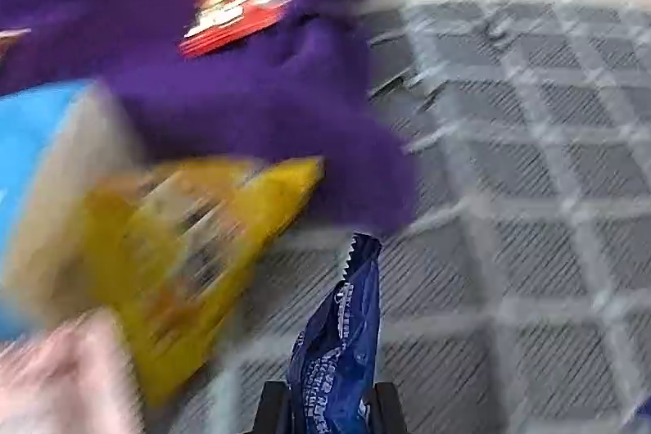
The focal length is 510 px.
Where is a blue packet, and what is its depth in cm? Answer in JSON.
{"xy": [330, 371], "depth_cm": 10.6}
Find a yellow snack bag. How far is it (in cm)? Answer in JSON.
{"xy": [176, 238], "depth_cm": 12.5}
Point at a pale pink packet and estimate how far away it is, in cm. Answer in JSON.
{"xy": [34, 412], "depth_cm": 11.7}
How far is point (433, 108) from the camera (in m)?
0.186
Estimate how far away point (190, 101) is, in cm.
16.7
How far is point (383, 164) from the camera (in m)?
0.167
